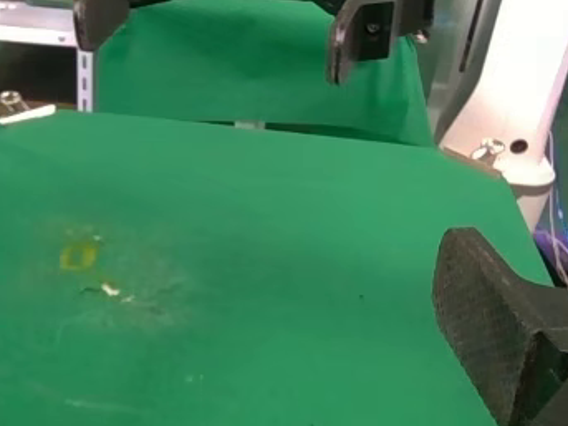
* **dist the point at (24, 345) to the point at (48, 244) (centimeters):** 12.9
* **extra depth of the point at (287, 63) over the bare cloth seen at (227, 295) (centimeters):** 77.3
* **the point at (153, 300) z-depth (centimeters):** 60.2
* **the point at (358, 413)-the point at (217, 246) closer to camera:** point at (358, 413)
* **the point at (48, 244) or the point at (166, 60) in front:** point at (48, 244)
